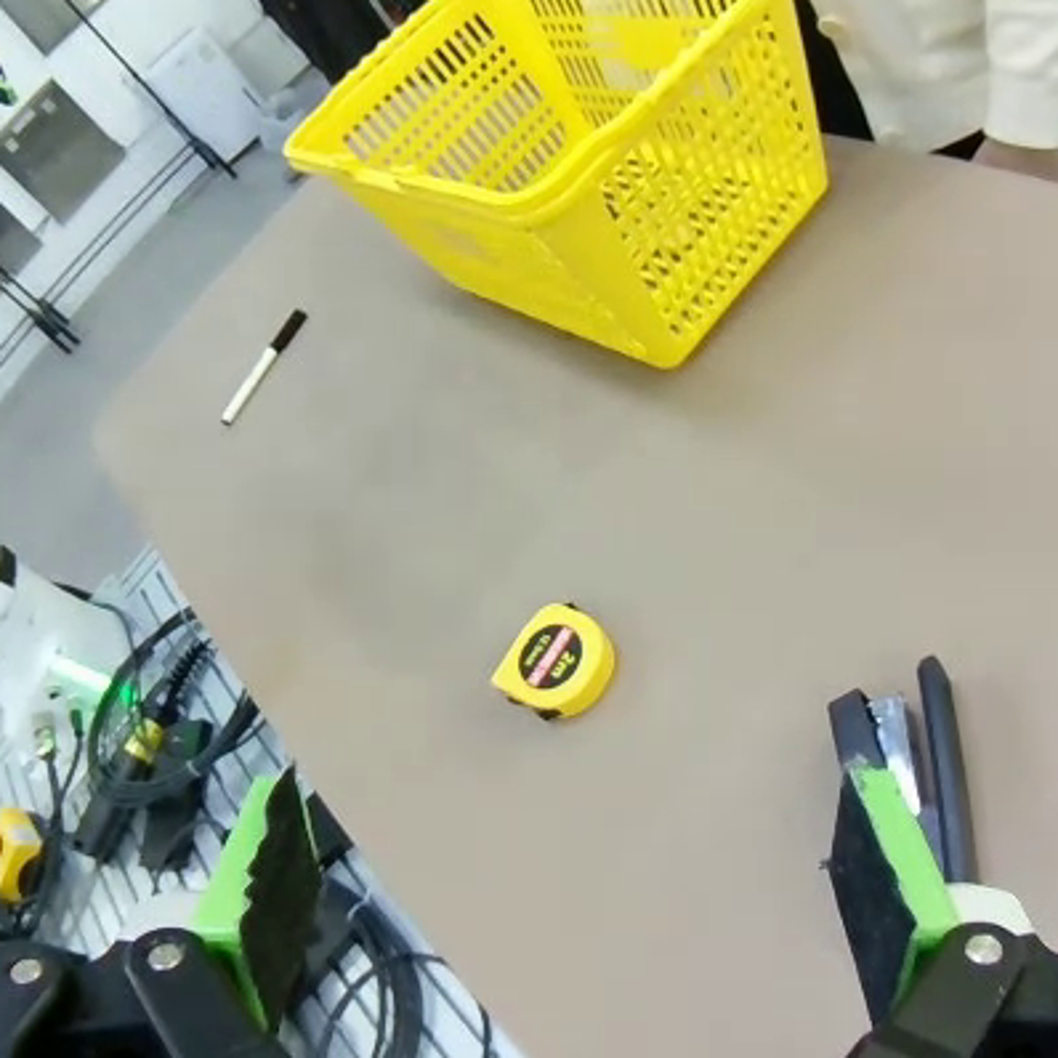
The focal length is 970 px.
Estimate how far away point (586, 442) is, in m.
0.631
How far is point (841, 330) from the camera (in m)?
0.574
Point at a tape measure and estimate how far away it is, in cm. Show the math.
Pixel: (554, 663)
Endpoints: (531, 707), (593, 618)
Apparent size = √((593 - 531)² + (707 - 618)²) = 108 px
Physical size ≈ 5.9 cm
Distance = focal length × physical size / apparent size = 970 × 5.9 / 108 = 53.0 cm
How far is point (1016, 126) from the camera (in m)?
0.598
